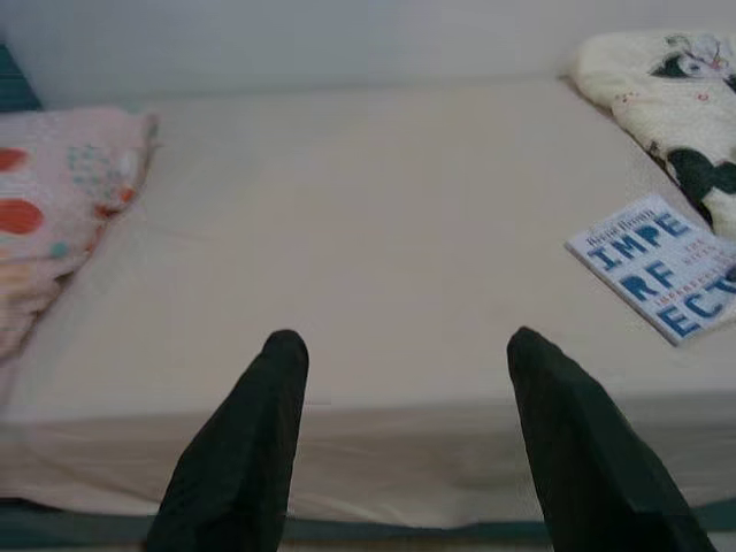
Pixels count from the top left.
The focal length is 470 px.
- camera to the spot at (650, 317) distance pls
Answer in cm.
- It's 53.4 cm away.
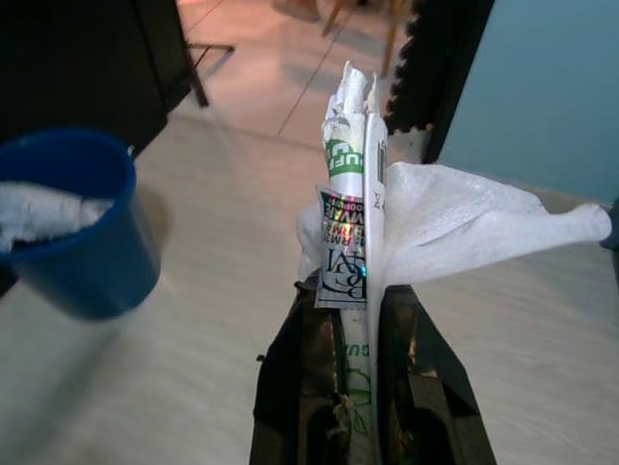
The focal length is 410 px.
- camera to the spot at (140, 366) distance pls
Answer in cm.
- It's 80.4 cm away.
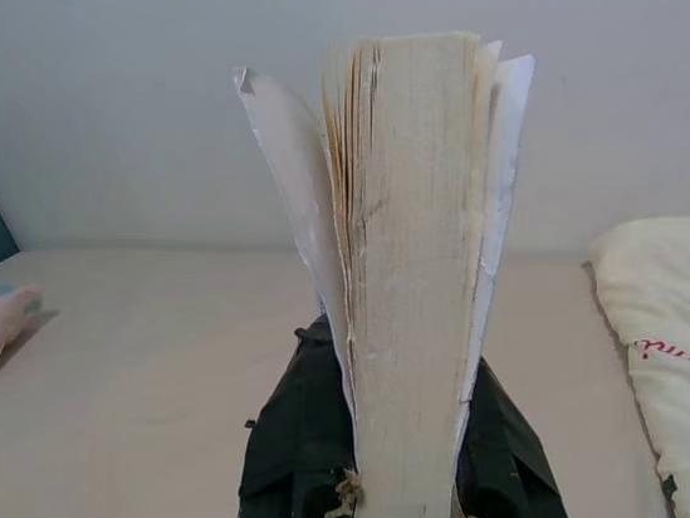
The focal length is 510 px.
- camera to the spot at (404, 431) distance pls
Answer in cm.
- It's 6.6 cm away.
